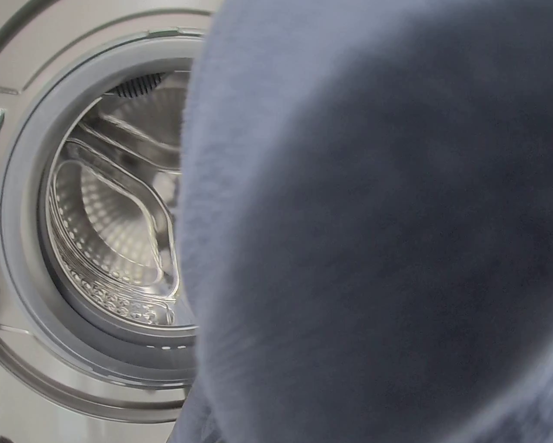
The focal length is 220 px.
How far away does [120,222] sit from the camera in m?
0.400

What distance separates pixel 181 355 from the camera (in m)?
0.238

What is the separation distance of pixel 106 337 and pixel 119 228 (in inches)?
10.38

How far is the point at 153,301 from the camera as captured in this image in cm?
45.7

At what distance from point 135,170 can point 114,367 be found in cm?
33.1

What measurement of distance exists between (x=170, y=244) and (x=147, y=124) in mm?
235

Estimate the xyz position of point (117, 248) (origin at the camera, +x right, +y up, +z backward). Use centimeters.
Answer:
(-32.0, -4.2, -40.3)

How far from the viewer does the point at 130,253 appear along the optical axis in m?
0.420

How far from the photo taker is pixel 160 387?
19.9 centimetres

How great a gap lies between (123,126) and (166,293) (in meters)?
0.352

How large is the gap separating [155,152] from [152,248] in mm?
190

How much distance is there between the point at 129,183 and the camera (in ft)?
1.268

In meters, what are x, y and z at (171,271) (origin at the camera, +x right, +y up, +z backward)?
(-0.237, -0.105, -0.475)

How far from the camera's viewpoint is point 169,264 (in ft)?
1.539

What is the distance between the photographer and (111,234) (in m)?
0.395

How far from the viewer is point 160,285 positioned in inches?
18.40

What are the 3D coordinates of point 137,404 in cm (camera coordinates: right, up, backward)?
(-17.3, -20.3, -18.8)
